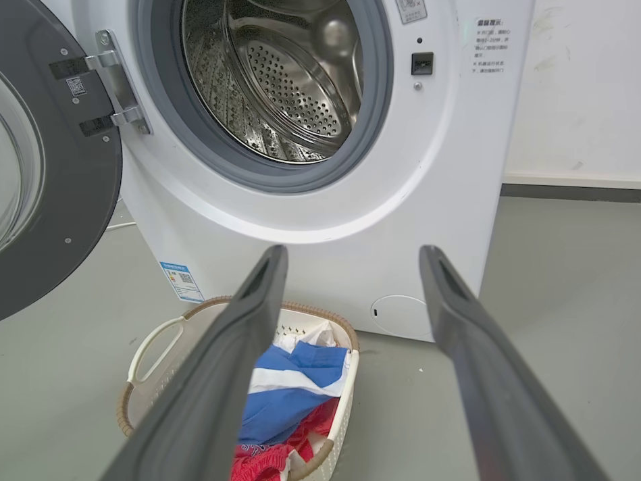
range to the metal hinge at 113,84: 0.475 m
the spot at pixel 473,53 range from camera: 0.303 m
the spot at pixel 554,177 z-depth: 0.888 m
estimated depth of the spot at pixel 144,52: 0.448 m
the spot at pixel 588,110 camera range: 0.771 m
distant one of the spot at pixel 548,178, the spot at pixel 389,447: the spot at pixel 548,178
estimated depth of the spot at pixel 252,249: 0.581 m
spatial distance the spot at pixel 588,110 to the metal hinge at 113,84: 1.019 m
